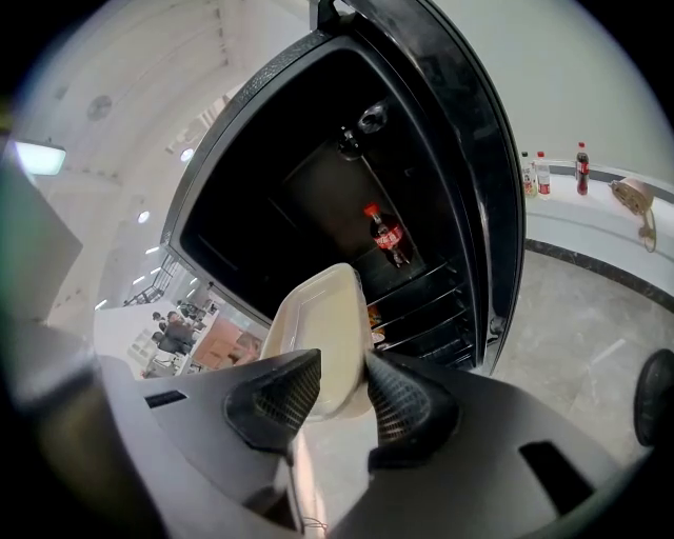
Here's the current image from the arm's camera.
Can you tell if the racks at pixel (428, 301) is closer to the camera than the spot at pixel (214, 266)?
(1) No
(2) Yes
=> 1
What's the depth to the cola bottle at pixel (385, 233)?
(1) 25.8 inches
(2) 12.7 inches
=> 2
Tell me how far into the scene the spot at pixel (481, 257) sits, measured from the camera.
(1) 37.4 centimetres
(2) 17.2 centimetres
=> 2
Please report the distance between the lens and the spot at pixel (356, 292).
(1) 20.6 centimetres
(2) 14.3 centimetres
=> 2
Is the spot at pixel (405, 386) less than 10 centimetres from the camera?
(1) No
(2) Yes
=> 2
